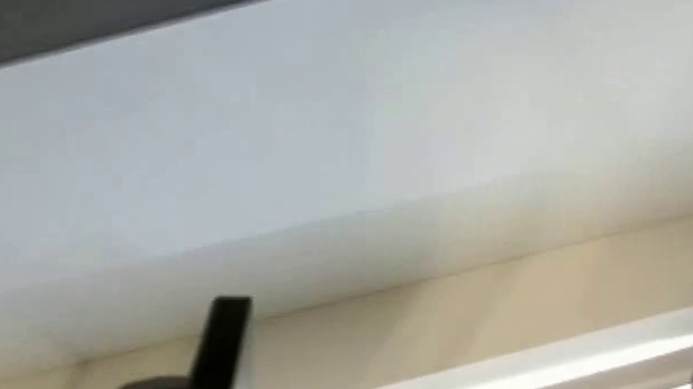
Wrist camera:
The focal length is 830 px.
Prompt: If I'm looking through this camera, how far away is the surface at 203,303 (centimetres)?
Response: 78.6 cm from the camera.

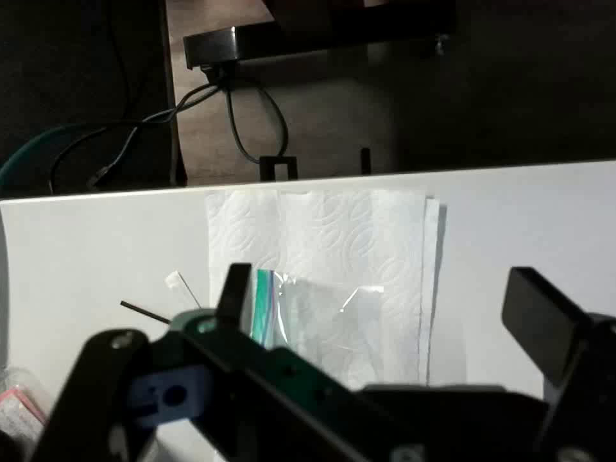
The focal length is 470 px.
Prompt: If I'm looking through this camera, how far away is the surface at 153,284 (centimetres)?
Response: 41.1 cm from the camera.

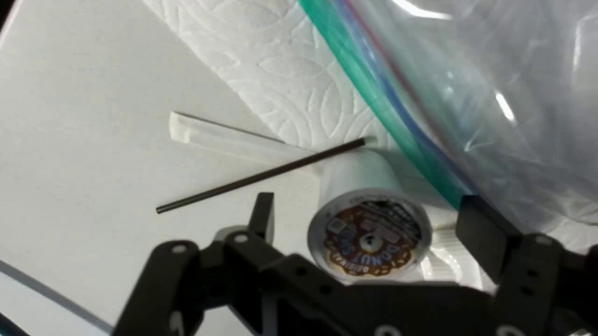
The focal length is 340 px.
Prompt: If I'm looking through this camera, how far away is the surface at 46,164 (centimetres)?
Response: 17.7 cm from the camera.

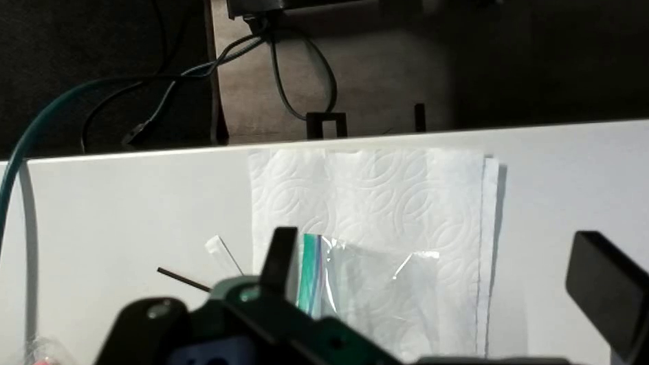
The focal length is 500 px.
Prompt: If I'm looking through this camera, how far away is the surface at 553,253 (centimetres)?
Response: 37.0 cm from the camera.

